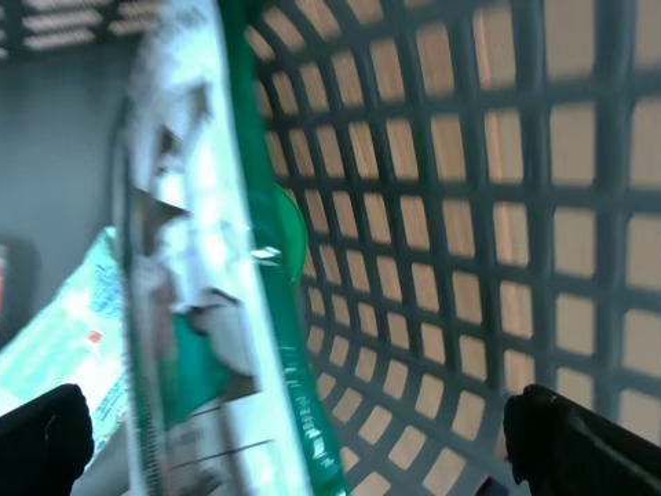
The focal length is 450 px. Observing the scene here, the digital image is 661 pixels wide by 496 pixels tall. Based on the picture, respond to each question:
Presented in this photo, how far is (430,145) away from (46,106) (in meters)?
0.18

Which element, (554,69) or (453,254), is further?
(453,254)

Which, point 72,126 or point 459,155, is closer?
point 459,155

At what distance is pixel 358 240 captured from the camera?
0.24 metres

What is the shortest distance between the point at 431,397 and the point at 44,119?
24.0 cm

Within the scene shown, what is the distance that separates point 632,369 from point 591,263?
1.65 inches

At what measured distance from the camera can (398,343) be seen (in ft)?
0.83

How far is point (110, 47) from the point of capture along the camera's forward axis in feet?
0.69

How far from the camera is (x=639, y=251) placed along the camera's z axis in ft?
0.48

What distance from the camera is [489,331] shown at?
0.667ft

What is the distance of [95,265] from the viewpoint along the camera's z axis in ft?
0.69

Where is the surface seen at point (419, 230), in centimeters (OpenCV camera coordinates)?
(4.0, -0.8, 20.9)

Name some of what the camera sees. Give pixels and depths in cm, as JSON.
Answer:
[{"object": "grey basket", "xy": [554, 164], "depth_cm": 15.3}]

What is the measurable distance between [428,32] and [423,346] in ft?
0.50

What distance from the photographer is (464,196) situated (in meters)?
0.18

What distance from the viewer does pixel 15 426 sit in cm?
6.9

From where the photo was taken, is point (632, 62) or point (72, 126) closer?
point (632, 62)

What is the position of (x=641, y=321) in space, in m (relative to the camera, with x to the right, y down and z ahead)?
(0.104, 0.025, 0.154)
